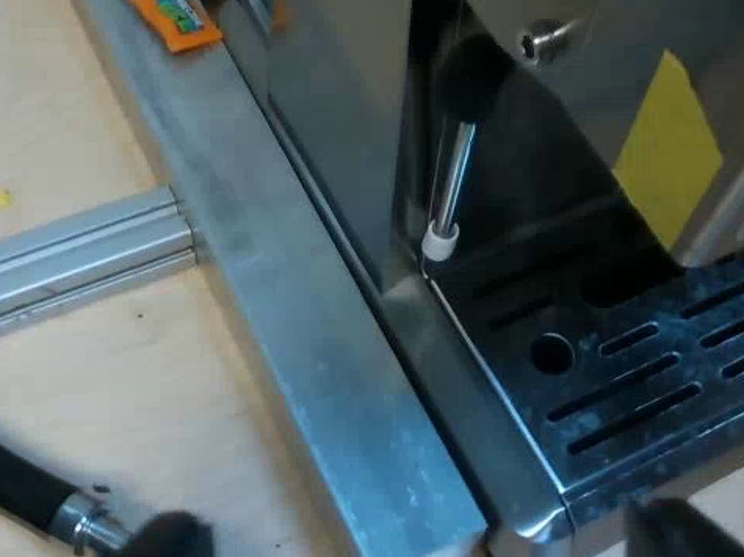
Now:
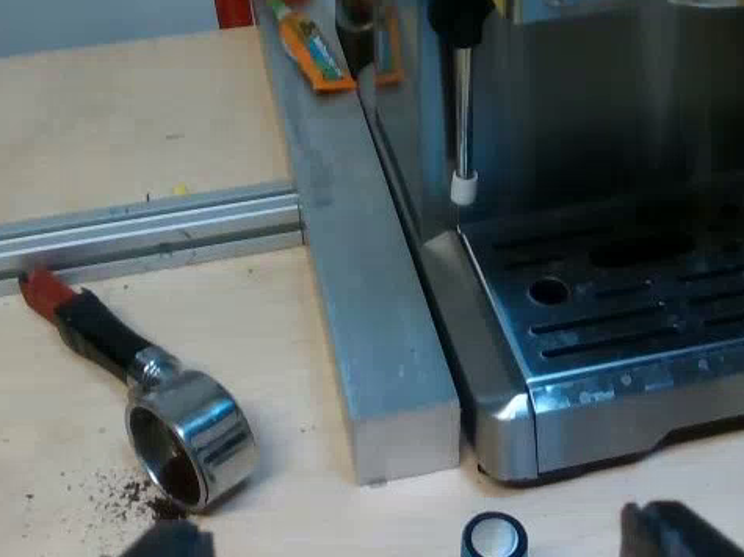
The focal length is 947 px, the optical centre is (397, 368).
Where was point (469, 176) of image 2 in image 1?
[449, 234]
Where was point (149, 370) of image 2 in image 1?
[84, 529]
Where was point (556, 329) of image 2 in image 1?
[573, 410]
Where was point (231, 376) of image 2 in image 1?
[165, 484]
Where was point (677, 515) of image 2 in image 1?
on the gripper
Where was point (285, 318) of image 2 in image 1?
[207, 382]
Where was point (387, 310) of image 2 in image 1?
[368, 407]
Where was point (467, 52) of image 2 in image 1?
[471, 122]
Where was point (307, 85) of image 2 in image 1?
[157, 41]
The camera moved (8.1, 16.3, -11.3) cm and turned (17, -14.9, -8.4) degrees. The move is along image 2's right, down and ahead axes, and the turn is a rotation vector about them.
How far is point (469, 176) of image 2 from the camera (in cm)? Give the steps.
In image 1: (449, 234)
Lens distortion: small
With the camera's turn undone = (449, 234) rotated by (-17, 14.9, 8.4) degrees = (706, 547)
Parallax in y = 547 − 176 = 371 px
Pixels from centre = 547 − 368 = 179 px
Depth = (focal length × move down − pixels from centre × move ahead) / parallax = (947 × 16.3 − 179 × (-11.3)) / 371 = (15436.1 − (-2022.7)) / 371 = 17458.8 / 371 = 47.1 cm
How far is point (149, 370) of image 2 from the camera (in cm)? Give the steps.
In image 1: (84, 529)
Lens distortion: small
With the camera's turn undone = (84, 529) rotated by (-17, 14.9, 8.4) degrees = (284, 792)
Parallax in y = 792 − 370 = 422 px
Pixels from centre = 792 − 368 = 424 px
Depth = (focal length × move down − pixels from centre × move ahead) / parallax = (947 × 16.3 − 424 × (-11.3)) / 422 = (15436.1 − (-4791.2)) / 422 = 20227.3 / 422 = 47.9 cm
